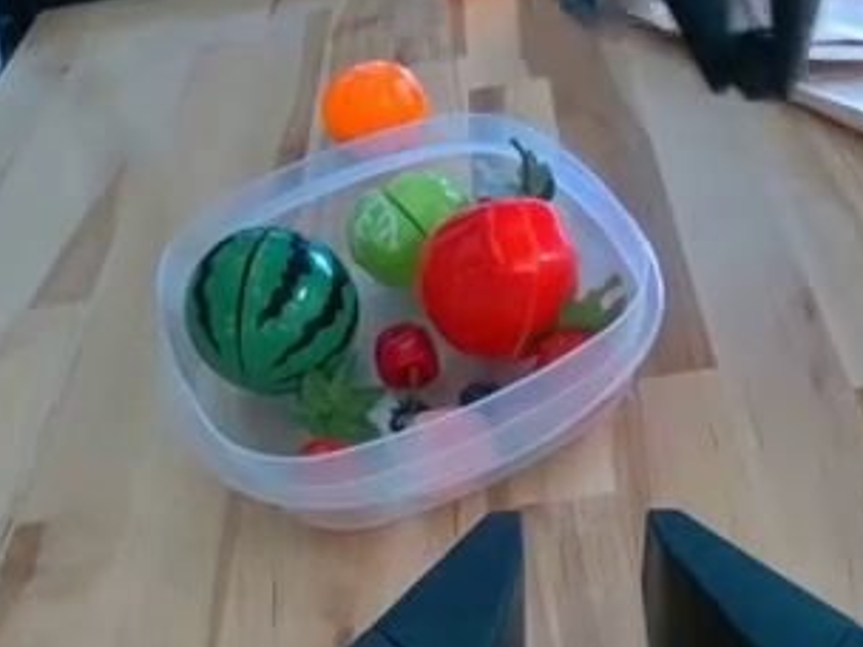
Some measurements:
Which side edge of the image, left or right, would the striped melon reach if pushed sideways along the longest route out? right
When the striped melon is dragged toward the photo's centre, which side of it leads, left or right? right
